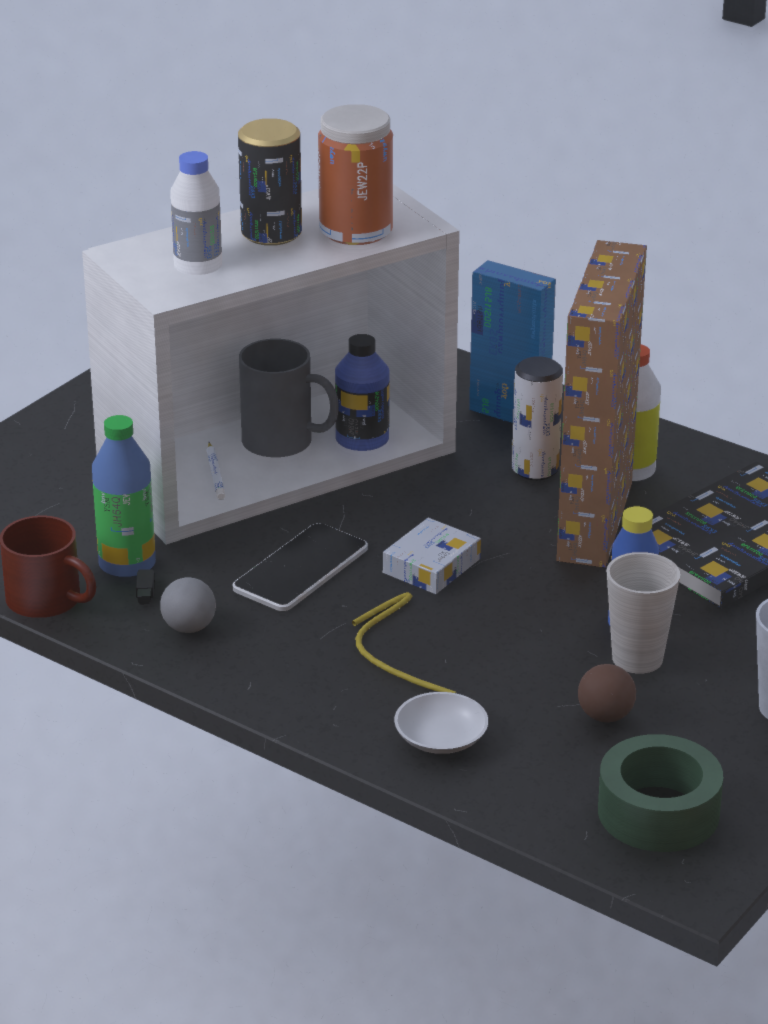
What's the depth to the box located at column 431, row 555? [cm] Digits only.
268

Tell me if the jar located at column 355, row 174 is beyond 140 centimeters from the camera.
Yes

What depth would a depth sensor at the camera report for the spot at column 584, row 341? [cm] Digits only.
257

Find the distance between the spot at column 421, row 355 and the camera. [cm] Digits only.
288

Tell me: the spot at column 129, row 246 or the spot at column 767, row 282, which is nearer the camera?
spot at column 129, row 246

What's the range from the camera to the spot at column 444, row 230? [cm] Digits only.
276

